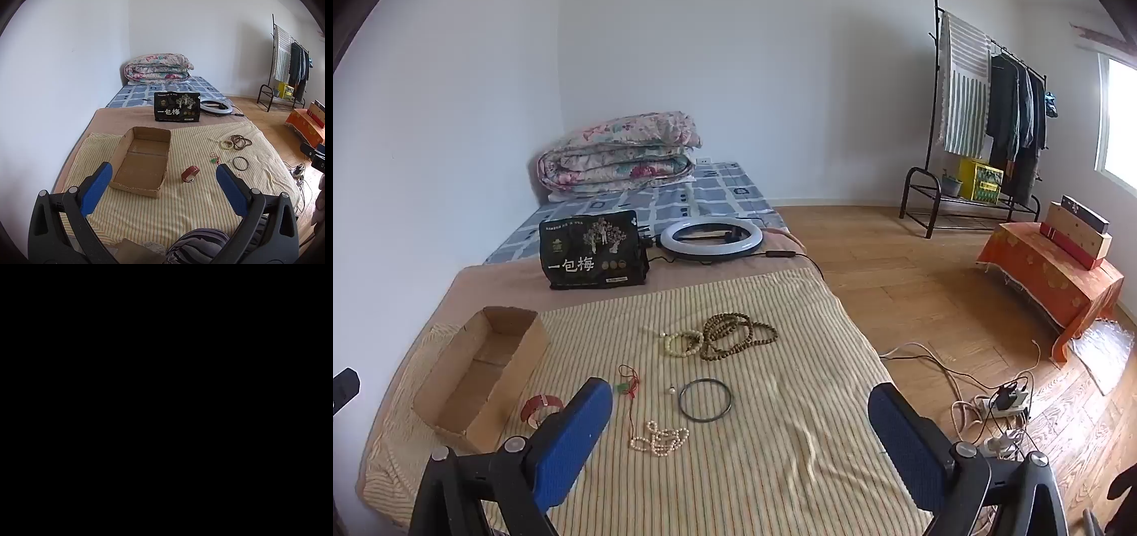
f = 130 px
Length of the straight line joining point [133, 228] and point [111, 82] in metres? Digits only.

1.053

Length of the straight line joining point [249, 81] and the cardboard box located at [142, 162] in metres? Digits only.

2.254

Length of the straight line joining point [205, 64] and point [150, 66] in metres? Digits only.

0.917

